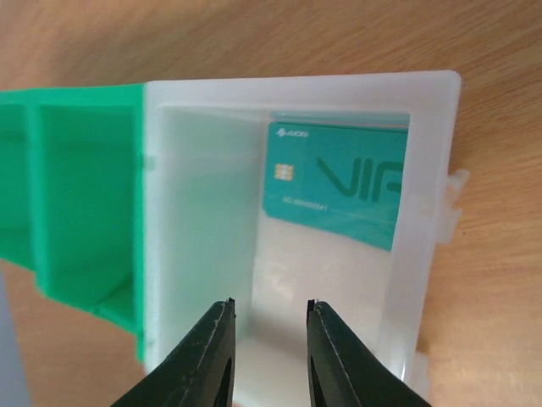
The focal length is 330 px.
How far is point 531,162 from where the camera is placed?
0.135 metres

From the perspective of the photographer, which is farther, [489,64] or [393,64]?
[393,64]

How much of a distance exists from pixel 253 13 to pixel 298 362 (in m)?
0.217

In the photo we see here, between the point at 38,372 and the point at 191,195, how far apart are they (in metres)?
0.496

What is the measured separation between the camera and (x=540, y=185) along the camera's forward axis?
0.134 m

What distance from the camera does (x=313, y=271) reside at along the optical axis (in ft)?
0.643

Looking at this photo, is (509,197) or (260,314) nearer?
(509,197)

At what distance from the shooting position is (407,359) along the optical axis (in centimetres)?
9.7

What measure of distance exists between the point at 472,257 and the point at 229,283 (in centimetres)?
12.7

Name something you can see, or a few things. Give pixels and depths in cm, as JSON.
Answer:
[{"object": "white bin", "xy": [203, 220], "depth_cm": 17.0}, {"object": "teal credit card", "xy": [334, 182], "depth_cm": 17.2}]

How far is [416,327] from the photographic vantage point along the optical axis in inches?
3.70

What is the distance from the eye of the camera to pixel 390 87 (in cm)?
8.8

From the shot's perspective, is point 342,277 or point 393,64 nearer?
point 393,64

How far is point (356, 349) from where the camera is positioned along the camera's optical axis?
6.4 cm

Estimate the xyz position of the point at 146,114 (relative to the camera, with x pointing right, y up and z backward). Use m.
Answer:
(-0.053, 0.037, -0.144)

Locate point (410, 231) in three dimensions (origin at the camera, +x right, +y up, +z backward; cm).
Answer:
(3.9, -0.8, -9.1)

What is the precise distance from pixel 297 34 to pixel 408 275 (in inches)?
5.91

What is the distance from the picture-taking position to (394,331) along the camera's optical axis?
0.097 m
